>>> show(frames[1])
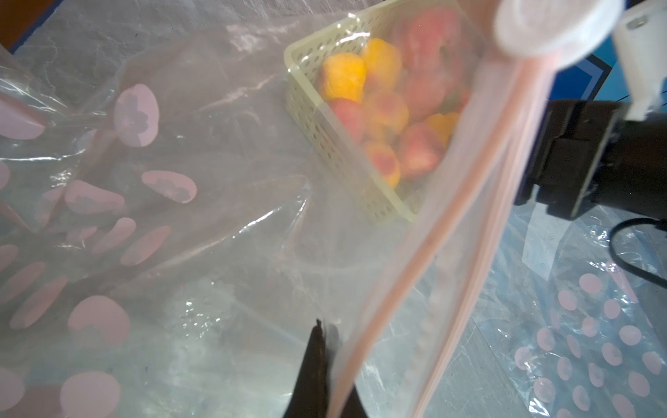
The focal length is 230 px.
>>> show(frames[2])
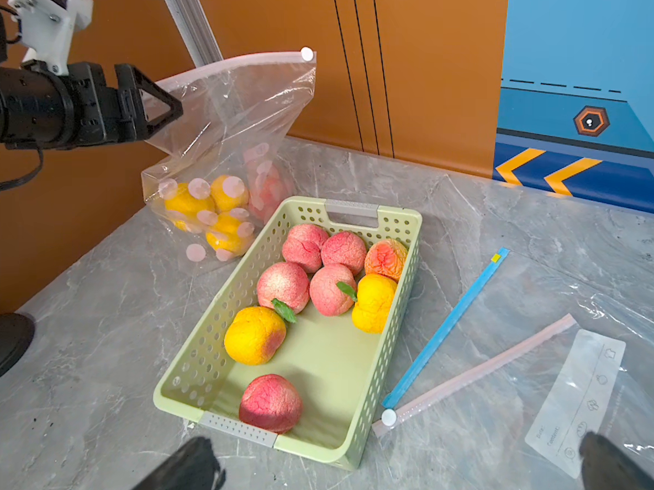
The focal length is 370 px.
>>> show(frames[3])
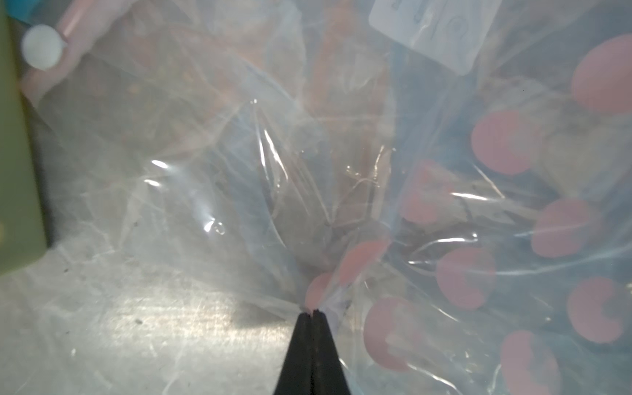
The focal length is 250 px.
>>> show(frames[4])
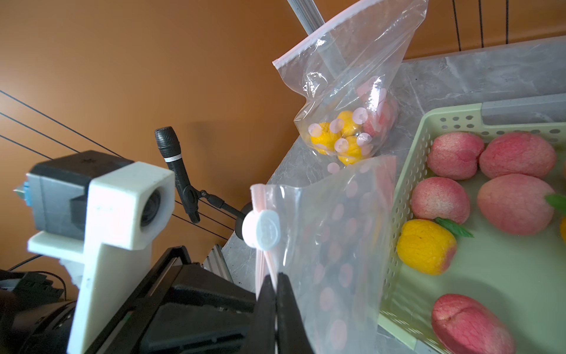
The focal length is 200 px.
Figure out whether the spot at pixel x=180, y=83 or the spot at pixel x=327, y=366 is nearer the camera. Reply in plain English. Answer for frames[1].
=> Of the spot at pixel x=180, y=83 and the spot at pixel x=327, y=366, the one nearer the lens is the spot at pixel x=327, y=366.
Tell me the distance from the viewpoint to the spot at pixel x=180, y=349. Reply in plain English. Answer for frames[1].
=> The spot at pixel x=180, y=349 lies at roughly 21.3 centimeters from the camera.
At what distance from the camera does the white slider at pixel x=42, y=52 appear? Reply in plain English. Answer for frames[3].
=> The white slider at pixel x=42, y=52 has a depth from the camera of 9.6 centimeters.
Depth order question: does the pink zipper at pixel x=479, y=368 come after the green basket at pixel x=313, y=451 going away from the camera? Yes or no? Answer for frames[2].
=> yes
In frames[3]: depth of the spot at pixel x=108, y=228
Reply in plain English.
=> Seen from the camera, the spot at pixel x=108, y=228 lies at a depth of 10.7 centimeters.
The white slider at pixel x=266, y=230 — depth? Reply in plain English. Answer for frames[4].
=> The white slider at pixel x=266, y=230 is at a depth of 9.0 centimeters.
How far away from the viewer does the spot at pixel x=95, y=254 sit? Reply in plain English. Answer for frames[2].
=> The spot at pixel x=95, y=254 is at a depth of 72.4 centimeters.
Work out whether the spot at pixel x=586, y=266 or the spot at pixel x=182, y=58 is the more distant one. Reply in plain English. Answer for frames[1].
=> Out of the spot at pixel x=586, y=266 and the spot at pixel x=182, y=58, the one further from the camera is the spot at pixel x=586, y=266.
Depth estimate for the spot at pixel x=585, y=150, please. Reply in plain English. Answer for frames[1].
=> In camera coordinates, the spot at pixel x=585, y=150 has a depth of 13.6 centimeters.
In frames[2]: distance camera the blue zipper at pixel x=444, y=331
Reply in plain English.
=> The distance from the camera to the blue zipper at pixel x=444, y=331 is 44.3 centimeters.
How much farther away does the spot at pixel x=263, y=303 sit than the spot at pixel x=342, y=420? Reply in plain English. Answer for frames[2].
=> The depth of the spot at pixel x=263, y=303 exceeds that of the spot at pixel x=342, y=420 by 9.1 centimeters.
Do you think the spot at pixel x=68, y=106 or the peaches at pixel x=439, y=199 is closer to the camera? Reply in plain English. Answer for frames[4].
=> The spot at pixel x=68, y=106 and the peaches at pixel x=439, y=199 differ in depth, and the closer of them is the peaches at pixel x=439, y=199.
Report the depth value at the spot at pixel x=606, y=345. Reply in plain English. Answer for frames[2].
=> The distance from the camera to the spot at pixel x=606, y=345 is 37.4 centimeters.
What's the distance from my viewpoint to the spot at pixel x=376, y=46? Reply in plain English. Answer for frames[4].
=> The spot at pixel x=376, y=46 is at a depth of 31.7 centimeters.
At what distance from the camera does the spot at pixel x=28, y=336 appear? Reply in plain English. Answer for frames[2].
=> The picture puts the spot at pixel x=28, y=336 at a depth of 62.1 centimeters.
